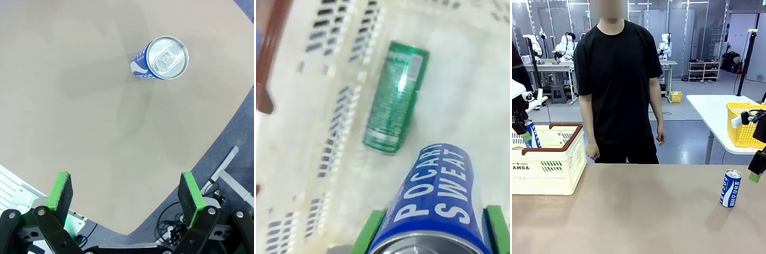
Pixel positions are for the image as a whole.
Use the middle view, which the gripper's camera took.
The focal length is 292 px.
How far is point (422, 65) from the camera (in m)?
0.322
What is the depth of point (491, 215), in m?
0.127
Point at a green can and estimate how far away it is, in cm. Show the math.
Pixel: (393, 97)
Edge pixels: (380, 150), (410, 46)
Size in pixels = √((410 − 380)² + (150 − 46)²) = 108 px
Real size ≈ 12.3 cm
Distance = focal length × real size / size in pixels = 292 × 12.3 / 108 = 33.3 cm
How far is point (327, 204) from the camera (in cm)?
40.3
